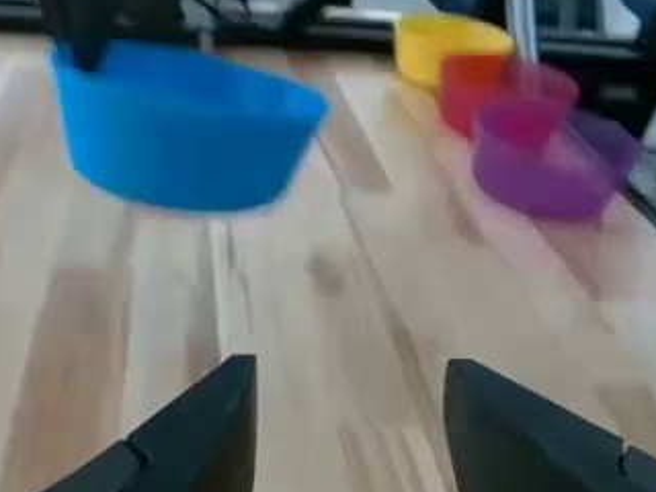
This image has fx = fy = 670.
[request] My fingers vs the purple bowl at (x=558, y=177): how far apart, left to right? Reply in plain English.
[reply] 7.2 in right.
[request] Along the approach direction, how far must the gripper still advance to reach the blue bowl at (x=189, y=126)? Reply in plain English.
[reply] 6.0 in more.
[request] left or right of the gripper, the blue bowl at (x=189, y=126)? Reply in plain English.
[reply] My answer: left.
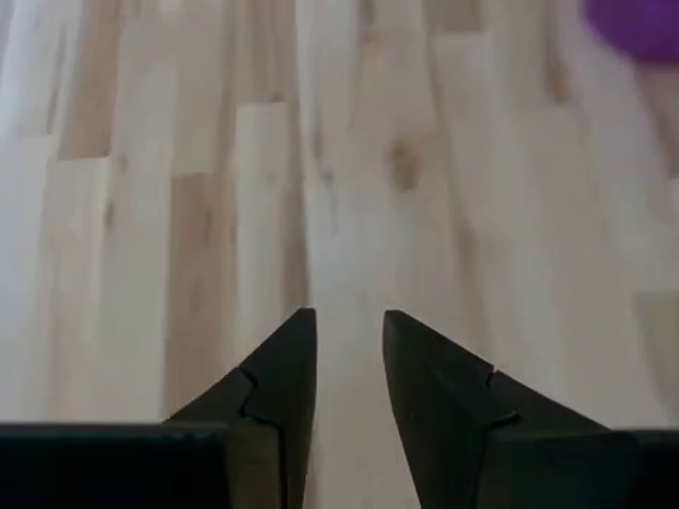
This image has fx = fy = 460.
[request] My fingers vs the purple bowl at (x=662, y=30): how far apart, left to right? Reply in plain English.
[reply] 8.2 in right.
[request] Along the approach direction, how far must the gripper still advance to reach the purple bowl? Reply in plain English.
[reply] 8.6 in more.
